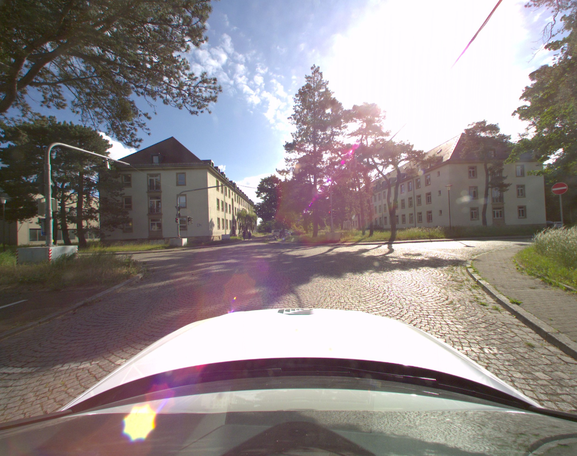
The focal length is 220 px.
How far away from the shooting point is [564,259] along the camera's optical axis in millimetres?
5585

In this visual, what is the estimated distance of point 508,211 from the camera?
36.5 m

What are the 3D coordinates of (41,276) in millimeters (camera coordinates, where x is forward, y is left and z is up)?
(6876, 7992, -1566)

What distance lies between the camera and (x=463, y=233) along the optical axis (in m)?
23.0

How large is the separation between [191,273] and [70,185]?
2874 cm

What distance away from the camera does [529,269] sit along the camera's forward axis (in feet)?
19.5

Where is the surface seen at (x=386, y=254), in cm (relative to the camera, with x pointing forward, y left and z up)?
(1237, -540, -155)

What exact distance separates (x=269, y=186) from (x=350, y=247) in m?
30.4

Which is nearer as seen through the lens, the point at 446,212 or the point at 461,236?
the point at 461,236

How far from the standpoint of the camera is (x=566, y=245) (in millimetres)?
5942

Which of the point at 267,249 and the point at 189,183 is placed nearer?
the point at 267,249

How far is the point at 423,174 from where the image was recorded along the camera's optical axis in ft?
141

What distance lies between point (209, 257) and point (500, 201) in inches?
1845

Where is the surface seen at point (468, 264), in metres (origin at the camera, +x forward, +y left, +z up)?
(8.13, -6.63, -1.40)

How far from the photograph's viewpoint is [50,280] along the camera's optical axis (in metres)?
6.44

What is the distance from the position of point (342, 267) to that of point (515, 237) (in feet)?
75.8

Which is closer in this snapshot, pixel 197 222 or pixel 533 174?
pixel 533 174

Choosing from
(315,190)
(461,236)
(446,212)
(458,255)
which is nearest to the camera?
(458,255)

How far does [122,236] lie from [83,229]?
7.16 meters

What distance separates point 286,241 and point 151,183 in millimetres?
25574

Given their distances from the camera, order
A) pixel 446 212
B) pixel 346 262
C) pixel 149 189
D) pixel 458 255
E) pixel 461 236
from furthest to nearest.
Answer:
1. pixel 446 212
2. pixel 149 189
3. pixel 461 236
4. pixel 458 255
5. pixel 346 262

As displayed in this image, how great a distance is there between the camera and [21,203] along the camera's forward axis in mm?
23709

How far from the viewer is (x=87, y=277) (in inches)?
254
